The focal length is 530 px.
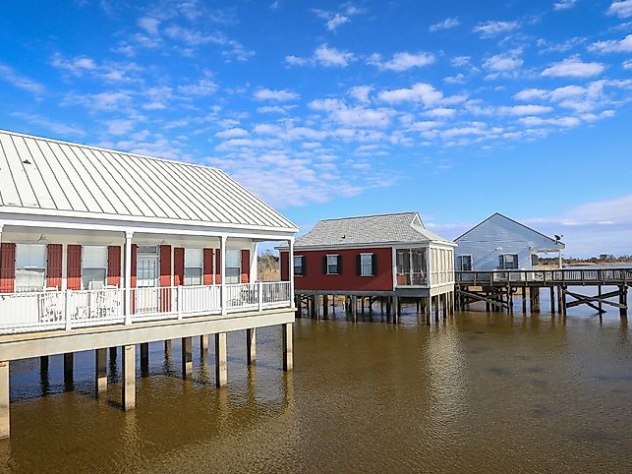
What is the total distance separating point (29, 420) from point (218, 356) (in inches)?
205

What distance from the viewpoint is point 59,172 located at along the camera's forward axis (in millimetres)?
14925

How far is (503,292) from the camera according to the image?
3796 cm

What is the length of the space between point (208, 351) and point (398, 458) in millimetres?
14192

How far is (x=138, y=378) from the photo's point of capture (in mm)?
17912

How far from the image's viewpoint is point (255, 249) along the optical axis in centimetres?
1996

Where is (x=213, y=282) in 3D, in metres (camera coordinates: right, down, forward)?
(-3.54, 1.59, 18.31)

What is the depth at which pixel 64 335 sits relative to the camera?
40.4 ft

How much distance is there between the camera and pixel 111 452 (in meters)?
11.1

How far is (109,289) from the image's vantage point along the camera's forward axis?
13507 millimetres

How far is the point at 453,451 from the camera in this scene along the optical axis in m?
10.8

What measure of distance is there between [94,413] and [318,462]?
266 inches

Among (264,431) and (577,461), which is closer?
(577,461)

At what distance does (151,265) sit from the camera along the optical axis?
56.9 ft

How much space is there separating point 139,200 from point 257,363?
804 cm

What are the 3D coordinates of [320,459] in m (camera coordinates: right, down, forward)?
(0.10, 4.49, 10.57)

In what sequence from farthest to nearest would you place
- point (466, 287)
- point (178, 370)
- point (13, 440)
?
point (466, 287), point (178, 370), point (13, 440)

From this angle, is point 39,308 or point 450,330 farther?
point 450,330

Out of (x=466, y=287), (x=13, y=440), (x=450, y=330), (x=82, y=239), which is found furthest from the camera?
(x=466, y=287)

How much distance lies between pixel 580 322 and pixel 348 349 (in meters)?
16.6

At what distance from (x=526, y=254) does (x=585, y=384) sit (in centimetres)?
2794

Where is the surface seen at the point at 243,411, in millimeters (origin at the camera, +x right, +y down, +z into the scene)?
(-1922, 4623, 13936)

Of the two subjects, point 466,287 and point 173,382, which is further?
point 466,287
